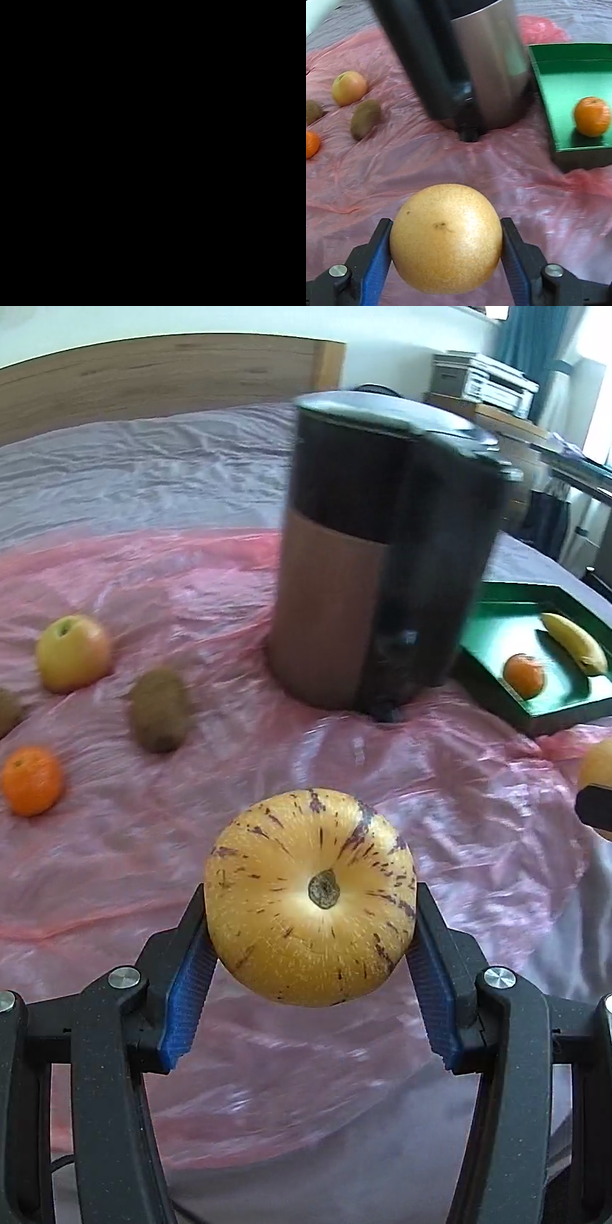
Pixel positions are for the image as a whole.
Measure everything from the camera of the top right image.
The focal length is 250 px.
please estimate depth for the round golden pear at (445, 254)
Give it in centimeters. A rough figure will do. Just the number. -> 8
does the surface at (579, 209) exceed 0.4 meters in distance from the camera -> No
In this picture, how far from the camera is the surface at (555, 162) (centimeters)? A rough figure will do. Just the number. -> 22
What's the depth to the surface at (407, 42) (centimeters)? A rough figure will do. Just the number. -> 15
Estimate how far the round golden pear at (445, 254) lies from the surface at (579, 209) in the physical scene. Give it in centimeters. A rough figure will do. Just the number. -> 15
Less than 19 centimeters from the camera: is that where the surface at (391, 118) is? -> No
